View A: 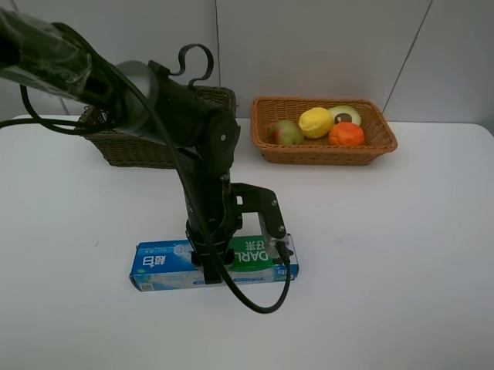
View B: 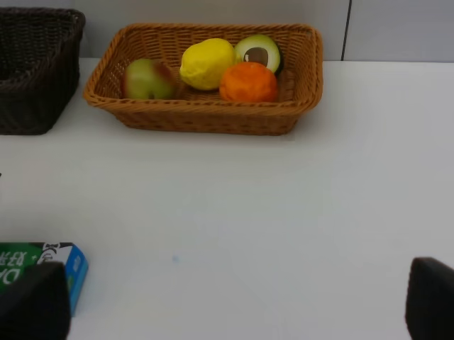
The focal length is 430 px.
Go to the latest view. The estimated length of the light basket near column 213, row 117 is 29.4 centimetres.
